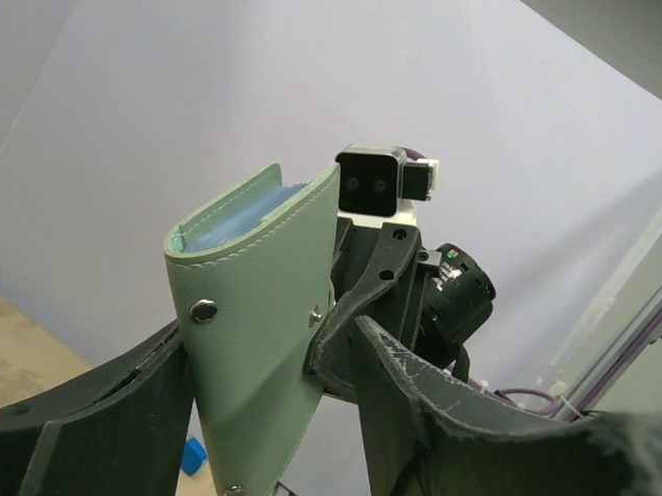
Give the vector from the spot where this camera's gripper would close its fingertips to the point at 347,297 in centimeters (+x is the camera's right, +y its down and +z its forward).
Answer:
(2.6, -0.4, 5.8)

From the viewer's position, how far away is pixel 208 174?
0.739 meters

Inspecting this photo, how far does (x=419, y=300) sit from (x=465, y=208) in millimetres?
506

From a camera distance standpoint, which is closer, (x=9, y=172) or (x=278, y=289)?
(x=278, y=289)

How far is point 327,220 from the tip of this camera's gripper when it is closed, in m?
0.040

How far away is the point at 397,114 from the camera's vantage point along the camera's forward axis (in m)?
0.719

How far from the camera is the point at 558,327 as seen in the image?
73.2 centimetres

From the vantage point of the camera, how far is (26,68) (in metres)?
0.720

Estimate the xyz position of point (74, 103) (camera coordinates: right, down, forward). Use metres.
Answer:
(-0.450, -0.254, 0.747)

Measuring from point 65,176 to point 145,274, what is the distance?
0.749 ft

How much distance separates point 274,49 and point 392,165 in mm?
539

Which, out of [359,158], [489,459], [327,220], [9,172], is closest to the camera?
[489,459]

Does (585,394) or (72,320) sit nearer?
(585,394)

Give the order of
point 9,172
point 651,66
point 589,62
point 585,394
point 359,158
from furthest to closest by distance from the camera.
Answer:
1. point 651,66
2. point 9,172
3. point 589,62
4. point 585,394
5. point 359,158

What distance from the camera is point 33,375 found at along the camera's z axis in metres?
0.643

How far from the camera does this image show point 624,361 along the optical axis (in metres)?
0.644

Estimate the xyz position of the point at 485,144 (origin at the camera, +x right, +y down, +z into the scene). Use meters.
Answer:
(0.241, -0.163, 0.717)

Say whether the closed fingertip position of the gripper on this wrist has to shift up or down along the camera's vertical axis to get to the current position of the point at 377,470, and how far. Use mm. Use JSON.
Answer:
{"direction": "down", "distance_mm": 27}

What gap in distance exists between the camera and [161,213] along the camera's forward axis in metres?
0.748

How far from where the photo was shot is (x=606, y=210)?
0.713 meters

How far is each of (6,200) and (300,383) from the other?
85.5 centimetres

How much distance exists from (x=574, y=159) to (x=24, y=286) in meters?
0.965

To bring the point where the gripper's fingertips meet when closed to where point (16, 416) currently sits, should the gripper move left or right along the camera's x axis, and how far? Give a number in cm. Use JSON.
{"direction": "left", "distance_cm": 2.8}

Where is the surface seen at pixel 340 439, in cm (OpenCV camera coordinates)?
(1.6, 32.9, 75.9)

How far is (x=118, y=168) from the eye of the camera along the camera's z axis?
2.456ft

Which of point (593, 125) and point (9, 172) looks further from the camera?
point (9, 172)

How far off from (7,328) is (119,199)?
0.921 ft
